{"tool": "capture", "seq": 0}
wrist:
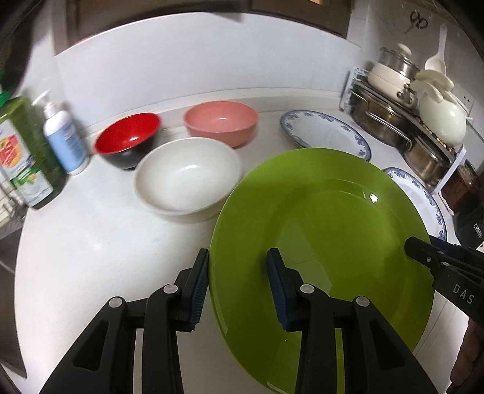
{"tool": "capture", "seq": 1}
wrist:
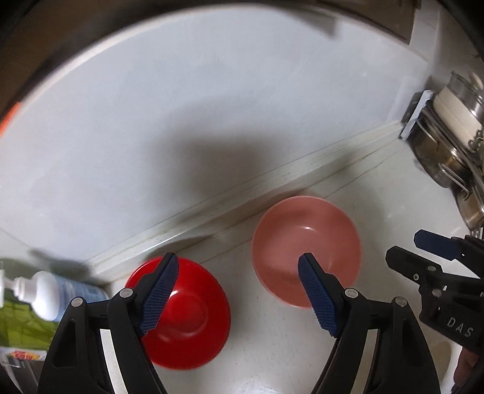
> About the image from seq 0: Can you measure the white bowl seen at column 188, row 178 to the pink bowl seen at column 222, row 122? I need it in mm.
147 millimetres
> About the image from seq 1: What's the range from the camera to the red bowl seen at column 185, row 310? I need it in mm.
187 millimetres
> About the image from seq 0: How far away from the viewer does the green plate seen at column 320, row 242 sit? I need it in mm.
141 millimetres
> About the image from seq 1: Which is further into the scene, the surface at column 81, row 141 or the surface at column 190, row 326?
the surface at column 190, row 326
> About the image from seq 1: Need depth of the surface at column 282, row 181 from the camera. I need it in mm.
238 millimetres
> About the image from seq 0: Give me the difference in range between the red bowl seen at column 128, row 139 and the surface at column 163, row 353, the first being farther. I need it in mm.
244 millimetres
